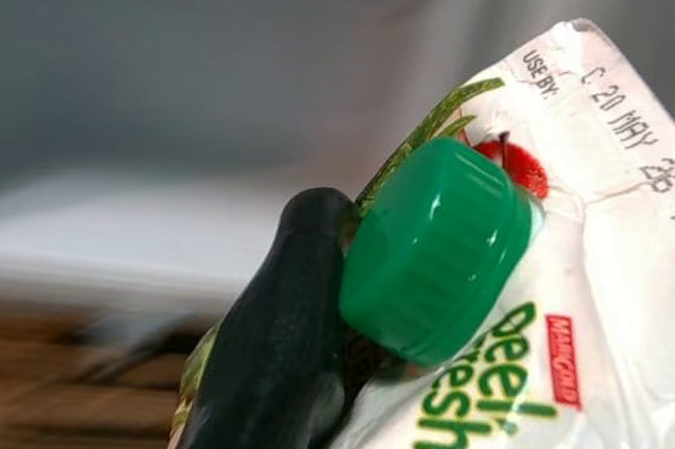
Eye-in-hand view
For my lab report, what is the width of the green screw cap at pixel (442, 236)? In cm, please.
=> 2.1 cm or so.
